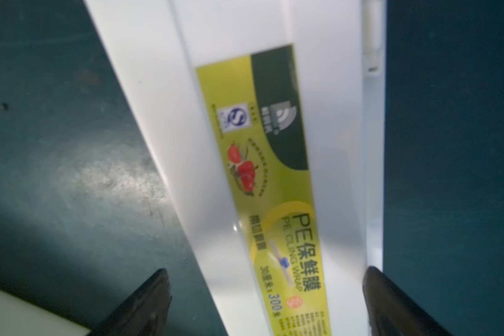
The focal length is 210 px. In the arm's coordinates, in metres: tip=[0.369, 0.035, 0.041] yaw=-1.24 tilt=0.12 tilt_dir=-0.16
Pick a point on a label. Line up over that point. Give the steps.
Label: at (273, 184)
Spot straight below the gripper: (262, 281)
Offset right in the image ≈ 0.005 m
Offset up in the image ≈ 0.047 m
Image right, in the arm's axes = (cos(yaw), sin(yaw)) = (cos(-1.24), sin(-1.24)) = (0.325, -0.946)
Image up, in the arm's axes = (-sin(yaw), cos(yaw)) = (0.946, 0.325)
Move = offset right * image right + offset up * image up = 0.005 * (0.325, -0.946) + 0.047 * (0.946, 0.325) = (0.046, 0.011) m
New position = tip + move = (0.369, 0.035) + (0.046, 0.011) = (0.415, 0.046) m
Length of the move = sqrt(0.046^2 + 0.011^2) = 0.047 m
Already lined up (within 0.02 m)? 0.047 >= 0.02, so no
